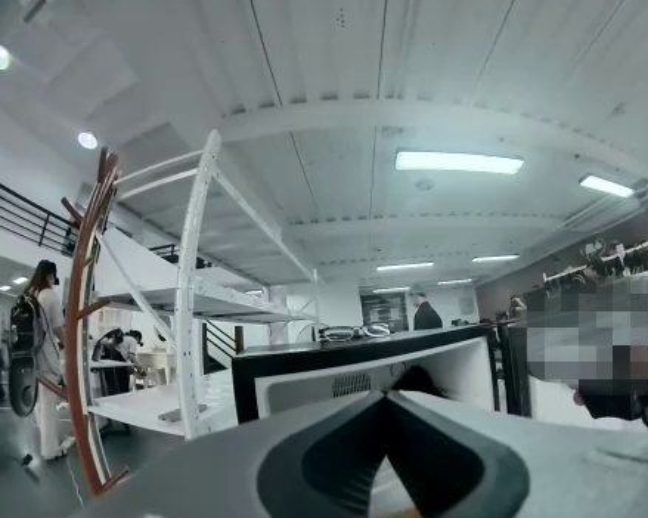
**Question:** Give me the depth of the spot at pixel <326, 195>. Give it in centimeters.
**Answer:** around 278.6 cm

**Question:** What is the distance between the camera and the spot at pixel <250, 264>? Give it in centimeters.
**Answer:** around 189.3 cm

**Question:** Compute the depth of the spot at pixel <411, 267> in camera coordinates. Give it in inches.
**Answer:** around 169.2 in

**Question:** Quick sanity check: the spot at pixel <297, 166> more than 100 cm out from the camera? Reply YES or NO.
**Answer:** YES

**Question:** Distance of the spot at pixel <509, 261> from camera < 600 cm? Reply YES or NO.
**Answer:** YES

